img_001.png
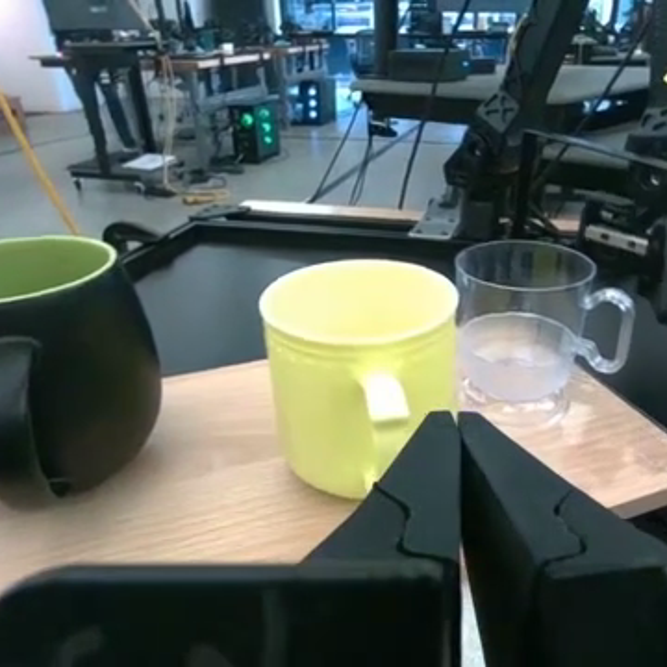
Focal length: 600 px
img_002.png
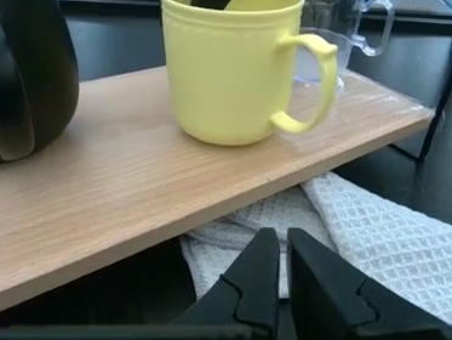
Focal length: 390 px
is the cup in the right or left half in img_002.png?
Right.
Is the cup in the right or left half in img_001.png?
Left.
